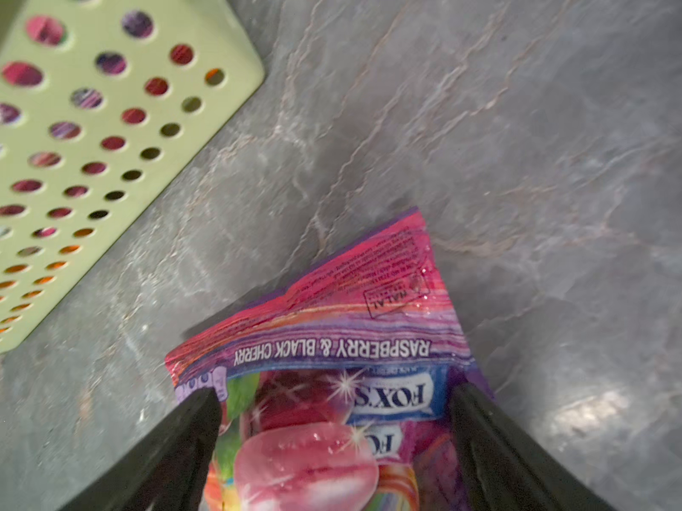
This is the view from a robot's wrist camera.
The surface at (244, 344) appears at a camera distance of 11cm.
Of the two, the surface at (88, 215) and the surface at (431, 424), the farther is the surface at (88, 215).
The depth of the surface at (297, 38) is 13cm.
From the lens, the surface at (491, 237) is about 10cm away.
The range from the camera to the surface at (617, 106) is 9cm.
From the viewpoint of this photo, the surface at (601, 446) is 9cm away.
